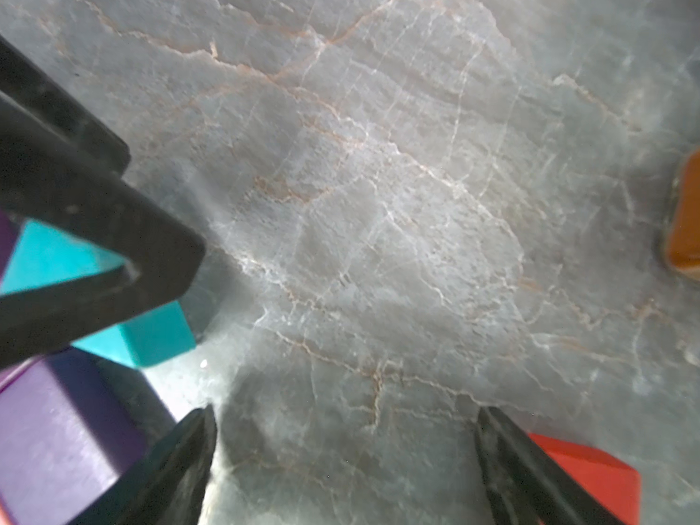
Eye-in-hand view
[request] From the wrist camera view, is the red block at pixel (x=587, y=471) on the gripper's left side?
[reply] nope
